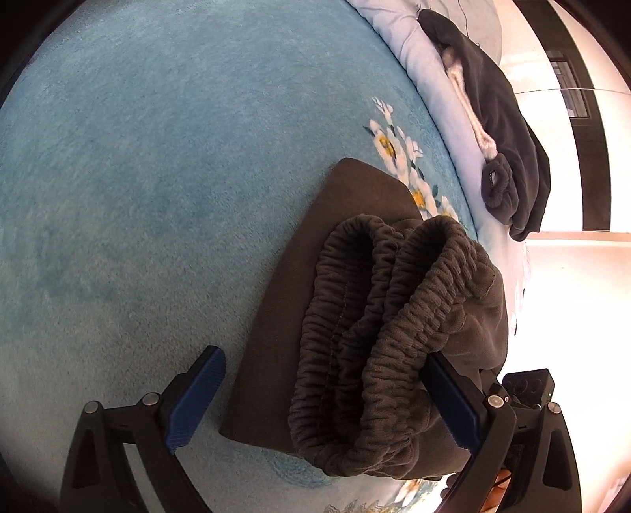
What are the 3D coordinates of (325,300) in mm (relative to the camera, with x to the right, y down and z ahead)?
(4, 11, 126)

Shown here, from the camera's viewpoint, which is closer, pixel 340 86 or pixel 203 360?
pixel 203 360

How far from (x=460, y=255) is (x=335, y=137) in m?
0.125

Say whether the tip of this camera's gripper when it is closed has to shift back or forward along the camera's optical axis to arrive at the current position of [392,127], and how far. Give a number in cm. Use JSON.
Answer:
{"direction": "forward", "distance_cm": 7.7}

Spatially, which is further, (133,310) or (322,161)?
(322,161)

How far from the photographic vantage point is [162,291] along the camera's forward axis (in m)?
0.092

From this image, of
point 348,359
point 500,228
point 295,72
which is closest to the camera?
point 348,359

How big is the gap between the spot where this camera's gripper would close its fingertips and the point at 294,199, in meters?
0.082

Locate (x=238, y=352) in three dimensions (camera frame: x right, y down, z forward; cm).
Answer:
(-4.1, 3.8, 11.6)

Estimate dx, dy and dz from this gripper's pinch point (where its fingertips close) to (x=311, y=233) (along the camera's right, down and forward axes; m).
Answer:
(-0.004, -0.060, 0.006)

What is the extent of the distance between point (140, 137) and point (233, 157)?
0.172ft

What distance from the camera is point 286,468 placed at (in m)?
0.128

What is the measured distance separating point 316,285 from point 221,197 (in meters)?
0.068

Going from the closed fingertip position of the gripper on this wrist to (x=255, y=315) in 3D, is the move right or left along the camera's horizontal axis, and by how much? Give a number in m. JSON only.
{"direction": "left", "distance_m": 0.032}

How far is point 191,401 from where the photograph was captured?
0.072 metres

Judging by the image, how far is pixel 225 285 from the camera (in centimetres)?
11.2

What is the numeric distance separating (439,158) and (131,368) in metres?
0.379

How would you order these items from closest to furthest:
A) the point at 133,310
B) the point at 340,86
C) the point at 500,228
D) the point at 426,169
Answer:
the point at 133,310 → the point at 340,86 → the point at 426,169 → the point at 500,228

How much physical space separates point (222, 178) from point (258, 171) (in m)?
0.021

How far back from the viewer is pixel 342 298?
0.127 metres

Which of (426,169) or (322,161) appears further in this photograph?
(426,169)

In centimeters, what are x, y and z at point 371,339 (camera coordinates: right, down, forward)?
(2.5, 2.9, 11.0)

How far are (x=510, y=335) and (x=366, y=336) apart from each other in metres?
0.630

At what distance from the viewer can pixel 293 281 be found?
0.128 m

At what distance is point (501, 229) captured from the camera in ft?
1.142

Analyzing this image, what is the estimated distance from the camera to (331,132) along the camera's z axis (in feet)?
0.508

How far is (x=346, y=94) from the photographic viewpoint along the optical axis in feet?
0.544
